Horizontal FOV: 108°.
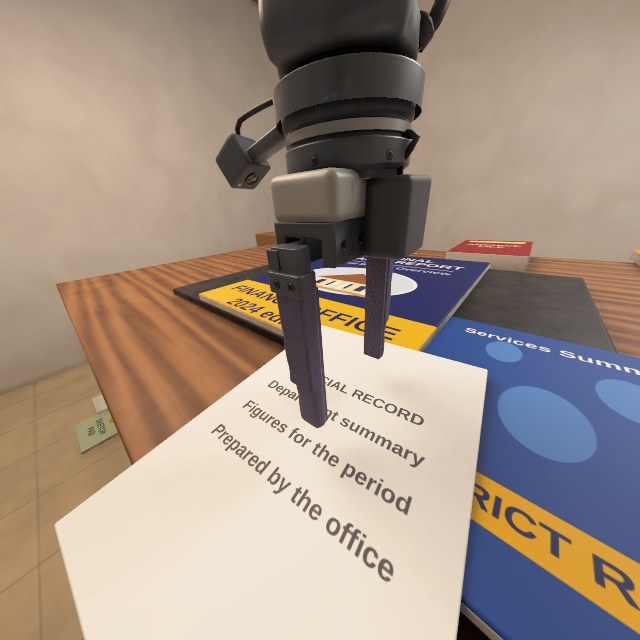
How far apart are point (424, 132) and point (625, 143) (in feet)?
4.13

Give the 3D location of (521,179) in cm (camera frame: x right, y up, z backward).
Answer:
(151.8, 105.8, -173.5)

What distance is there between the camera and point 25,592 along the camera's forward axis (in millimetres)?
671

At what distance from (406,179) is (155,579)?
236 millimetres

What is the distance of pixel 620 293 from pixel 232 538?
0.83 meters

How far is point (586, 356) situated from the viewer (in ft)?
0.88

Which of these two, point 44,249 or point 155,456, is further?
point 44,249

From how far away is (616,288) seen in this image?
53.6 centimetres

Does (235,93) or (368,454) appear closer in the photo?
(368,454)

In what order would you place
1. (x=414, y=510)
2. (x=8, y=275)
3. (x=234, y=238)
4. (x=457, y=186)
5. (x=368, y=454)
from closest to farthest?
(x=414, y=510)
(x=368, y=454)
(x=8, y=275)
(x=457, y=186)
(x=234, y=238)

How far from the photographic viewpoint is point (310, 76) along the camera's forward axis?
0.278 ft

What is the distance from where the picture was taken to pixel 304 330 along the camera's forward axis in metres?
0.12

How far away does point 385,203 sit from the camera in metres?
0.10

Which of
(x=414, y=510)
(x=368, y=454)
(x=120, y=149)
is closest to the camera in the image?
(x=414, y=510)

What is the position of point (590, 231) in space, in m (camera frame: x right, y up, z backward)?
(1.892, 0.619, -1.610)

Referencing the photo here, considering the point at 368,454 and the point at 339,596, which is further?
the point at 368,454

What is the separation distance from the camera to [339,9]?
0.249 ft

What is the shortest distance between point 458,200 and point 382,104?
2.48m

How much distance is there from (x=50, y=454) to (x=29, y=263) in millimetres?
1177

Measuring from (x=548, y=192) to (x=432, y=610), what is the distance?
97.62 inches

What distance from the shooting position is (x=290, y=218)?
110 mm

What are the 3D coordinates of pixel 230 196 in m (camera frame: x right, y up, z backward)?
(-0.874, 1.206, -2.248)

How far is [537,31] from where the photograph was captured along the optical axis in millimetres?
1455
